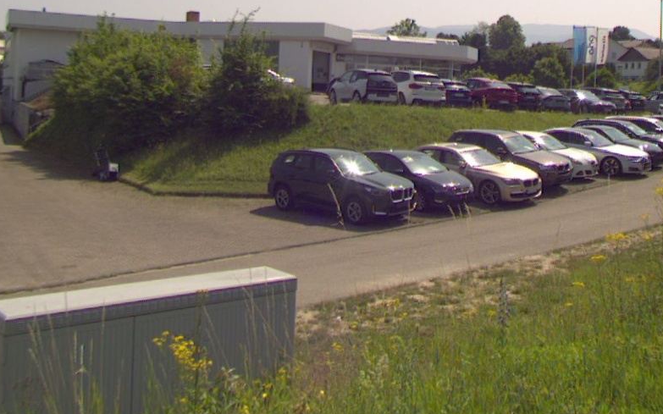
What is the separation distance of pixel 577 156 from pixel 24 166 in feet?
70.6

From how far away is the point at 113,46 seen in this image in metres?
40.0

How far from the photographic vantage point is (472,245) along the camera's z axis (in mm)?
17931

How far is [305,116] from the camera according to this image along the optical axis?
29978 mm

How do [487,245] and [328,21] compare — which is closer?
[487,245]

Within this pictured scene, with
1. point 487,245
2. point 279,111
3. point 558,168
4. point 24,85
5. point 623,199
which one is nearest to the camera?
point 487,245

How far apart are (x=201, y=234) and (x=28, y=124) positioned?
31.4 metres

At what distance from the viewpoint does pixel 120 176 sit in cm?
2957

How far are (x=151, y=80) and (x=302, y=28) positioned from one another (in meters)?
31.9

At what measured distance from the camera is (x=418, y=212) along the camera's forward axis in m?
22.8

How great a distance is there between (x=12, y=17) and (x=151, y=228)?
4823 cm

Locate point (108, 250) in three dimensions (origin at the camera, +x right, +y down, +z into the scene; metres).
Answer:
(-4.63, 0.83, 17.95)

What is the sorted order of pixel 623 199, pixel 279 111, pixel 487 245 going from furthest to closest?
pixel 279 111, pixel 623 199, pixel 487 245

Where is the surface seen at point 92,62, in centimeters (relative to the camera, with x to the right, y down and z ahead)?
(-1028, -603, 3617)

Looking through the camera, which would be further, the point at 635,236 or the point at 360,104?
the point at 360,104

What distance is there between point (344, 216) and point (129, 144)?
12840mm

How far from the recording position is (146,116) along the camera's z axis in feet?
104

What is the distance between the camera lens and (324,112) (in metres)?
30.5

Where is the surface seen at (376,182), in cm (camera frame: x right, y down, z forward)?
(113, -61, 2121)

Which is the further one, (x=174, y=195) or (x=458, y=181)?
(x=174, y=195)

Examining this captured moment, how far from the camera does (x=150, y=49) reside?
34.7 meters

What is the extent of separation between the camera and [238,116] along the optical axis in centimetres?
2968

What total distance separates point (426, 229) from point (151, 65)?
15.9m
